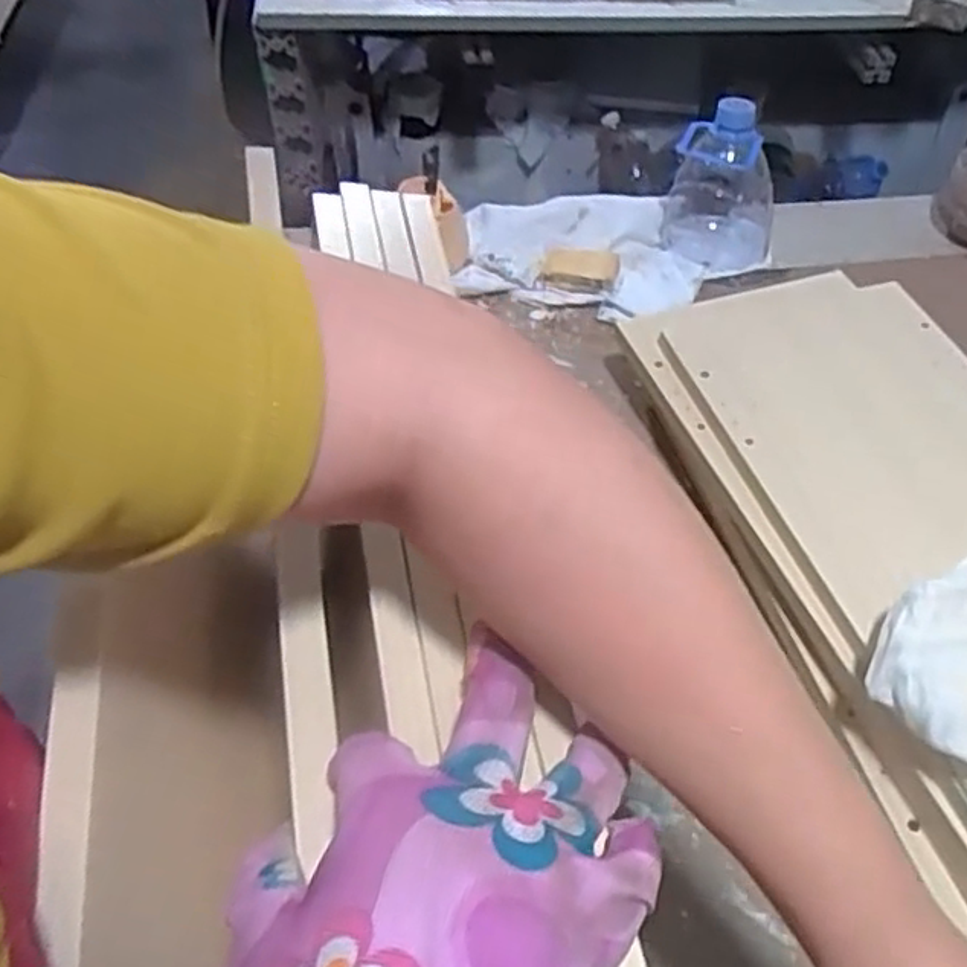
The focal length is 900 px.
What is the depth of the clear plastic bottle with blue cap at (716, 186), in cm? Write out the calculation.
Edge pixels: (730, 96), (710, 277)
True size ≈ 15.8 cm
Size in pixels = √((730 − 710)² + (277 − 96)²) = 182 px
Depth = focal length × true size / size in pixels = 900 × 15.8 / 182 = 78.1 cm
